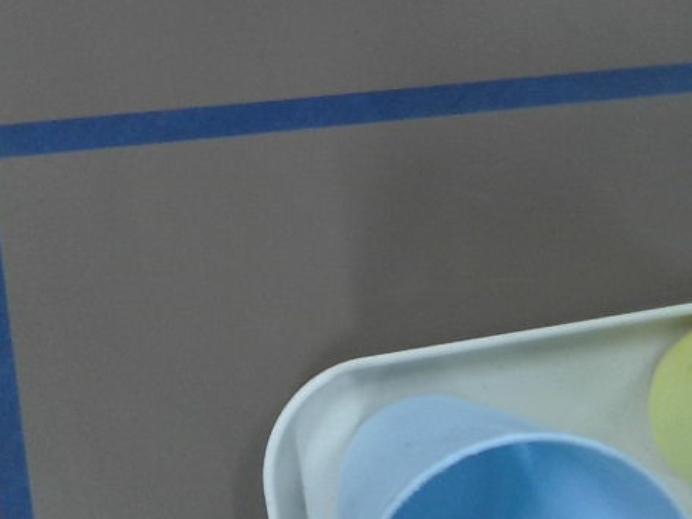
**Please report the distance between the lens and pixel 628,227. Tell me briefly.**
From where the picture was taken, pixel 628,227 is about 229 millimetres away.

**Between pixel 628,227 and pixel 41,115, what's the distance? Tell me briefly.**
A straight line from pixel 628,227 to pixel 41,115 would be 190 millimetres long.

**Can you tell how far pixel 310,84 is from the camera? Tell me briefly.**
Pixel 310,84 has a depth from the camera of 213 millimetres.

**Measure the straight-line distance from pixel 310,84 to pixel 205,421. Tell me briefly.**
Measured point to point, pixel 310,84 and pixel 205,421 are 110 millimetres apart.

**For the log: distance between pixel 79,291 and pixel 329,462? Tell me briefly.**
Straight-line distance, pixel 79,291 to pixel 329,462: 93 millimetres.

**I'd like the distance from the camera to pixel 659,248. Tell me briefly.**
Looking through the camera, pixel 659,248 is about 231 millimetres away.

